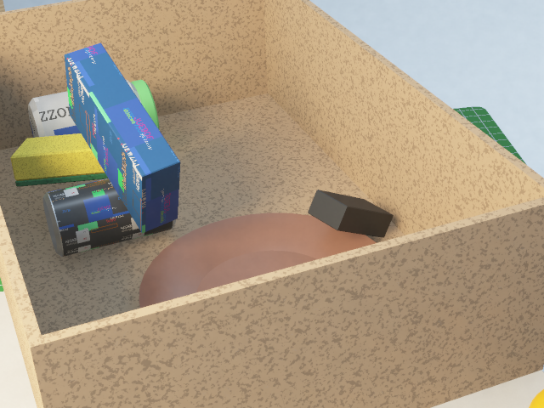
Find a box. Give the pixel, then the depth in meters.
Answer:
[122,138], 0.853 meters

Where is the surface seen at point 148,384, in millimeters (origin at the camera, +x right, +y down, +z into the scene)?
(-83, 121, 632)

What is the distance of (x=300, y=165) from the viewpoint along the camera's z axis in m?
1.091

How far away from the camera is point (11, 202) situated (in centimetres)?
104.5

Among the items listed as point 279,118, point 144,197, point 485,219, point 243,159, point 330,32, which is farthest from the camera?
point 279,118

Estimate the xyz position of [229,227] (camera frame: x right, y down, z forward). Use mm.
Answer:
(-43, 24, 962)

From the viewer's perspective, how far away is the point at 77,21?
110.8cm

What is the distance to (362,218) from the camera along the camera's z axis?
3.026 feet

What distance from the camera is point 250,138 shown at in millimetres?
1149

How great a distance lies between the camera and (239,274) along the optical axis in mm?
909

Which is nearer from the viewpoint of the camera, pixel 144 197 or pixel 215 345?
pixel 215 345

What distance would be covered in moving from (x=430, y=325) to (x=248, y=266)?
10.00 inches

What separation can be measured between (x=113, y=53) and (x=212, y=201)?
24.7cm

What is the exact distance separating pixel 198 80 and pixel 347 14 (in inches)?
92.38

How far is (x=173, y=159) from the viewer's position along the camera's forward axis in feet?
2.774

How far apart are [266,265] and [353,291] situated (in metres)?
0.265

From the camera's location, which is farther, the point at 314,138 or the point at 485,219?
the point at 314,138

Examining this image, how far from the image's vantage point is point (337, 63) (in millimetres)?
1021
